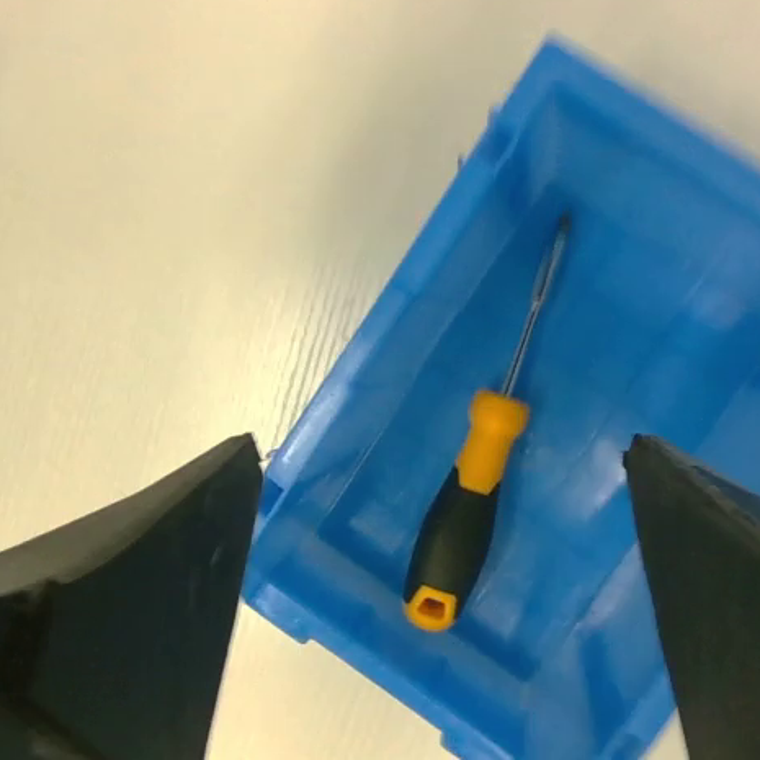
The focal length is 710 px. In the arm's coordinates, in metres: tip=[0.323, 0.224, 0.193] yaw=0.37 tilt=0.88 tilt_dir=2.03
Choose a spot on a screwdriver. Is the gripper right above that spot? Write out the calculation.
Screwdriver: at (466, 507)
Where the gripper would land: (489, 405)
Error right in the image ≈ -0.010 m
Error up in the image ≈ -0.044 m
Image right, in the arm's axes = (cos(yaw), sin(yaw)) = (cos(0.37), sin(0.37)) = (0.932, 0.362)
Image up, in the arm's axes = (-sin(yaw), cos(yaw)) = (-0.362, 0.932)
Move = error right × image right + error up × image up = -0.010 × (0.932, 0.362) + (-0.044) × (-0.362, 0.932) = (0.007, -0.045) m
New position = tip + move = (0.323, 0.224) + (0.007, -0.045) = (0.330, 0.179) m
Length of the move = √(0.007² + (-0.045)²) = 0.046 m
Lined up (within 0.02 m)? 0.046 ≥ 0.02, so no
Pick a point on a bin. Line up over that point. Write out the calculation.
Bin: at (742, 319)
Where the gripper would land: (489, 405)
Error right in the image ≈ 0.109 m
Error up in the image ≈ 0.037 m
Image right, in the arm's axes = (cos(yaw), sin(yaw)) = (cos(0.37), sin(0.37)) = (0.932, 0.362)
Image up, in the arm's axes = (-sin(yaw), cos(yaw)) = (-0.362, 0.932)
Move = error right × image right + error up × image up = 0.109 × (0.932, 0.362) + 0.037 × (-0.362, 0.932) = (0.088, 0.074) m
New position = tip + move = (0.323, 0.224) + (0.088, 0.074) = (0.411, 0.298) m
Length of the move = √(0.088² + 0.074²) = 0.115 m
Lined up already (within 0.02 m)? 0.115 ≥ 0.02, so no
